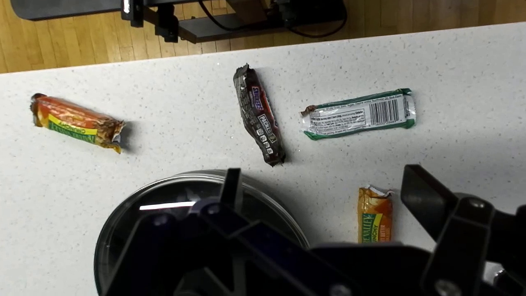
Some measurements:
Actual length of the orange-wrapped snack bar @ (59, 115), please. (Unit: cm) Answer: 12.2
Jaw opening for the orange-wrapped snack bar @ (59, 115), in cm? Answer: 4.0
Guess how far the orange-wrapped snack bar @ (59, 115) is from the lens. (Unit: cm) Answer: 37.9
